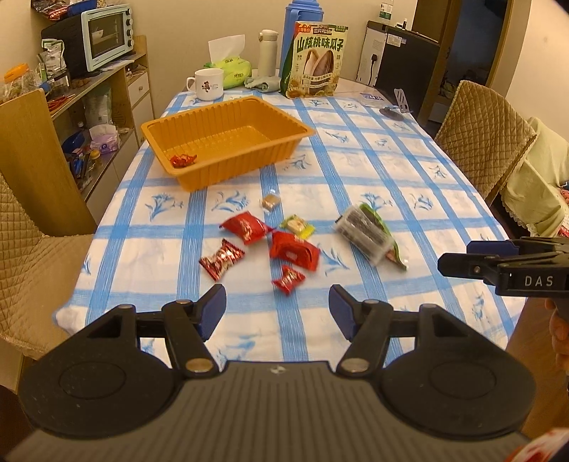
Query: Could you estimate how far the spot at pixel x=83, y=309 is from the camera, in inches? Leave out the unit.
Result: 10.2
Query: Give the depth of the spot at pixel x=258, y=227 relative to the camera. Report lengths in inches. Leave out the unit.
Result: 13.4
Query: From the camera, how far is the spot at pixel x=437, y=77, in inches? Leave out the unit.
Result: 86.6
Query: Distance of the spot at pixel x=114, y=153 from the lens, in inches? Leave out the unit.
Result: 39.6
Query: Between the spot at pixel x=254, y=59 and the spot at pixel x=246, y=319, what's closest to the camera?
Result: spot at pixel x=246, y=319
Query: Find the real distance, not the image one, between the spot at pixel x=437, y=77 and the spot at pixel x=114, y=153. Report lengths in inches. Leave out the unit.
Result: 121.1
